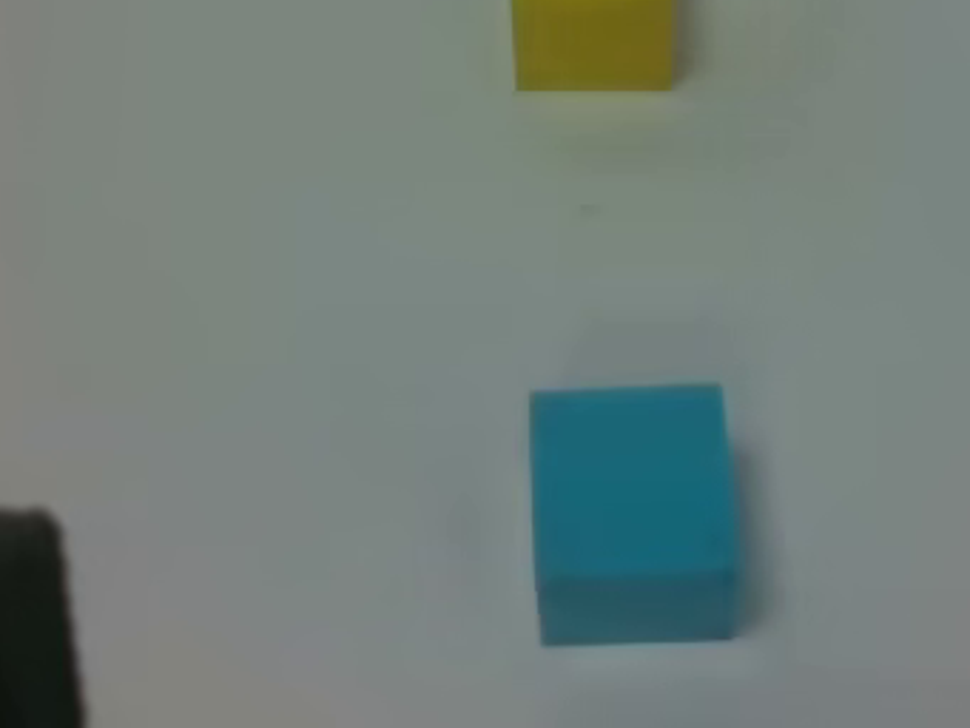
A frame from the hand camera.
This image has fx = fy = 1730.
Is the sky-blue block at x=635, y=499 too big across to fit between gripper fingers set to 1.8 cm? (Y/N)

Y

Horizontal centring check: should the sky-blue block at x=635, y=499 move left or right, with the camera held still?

left

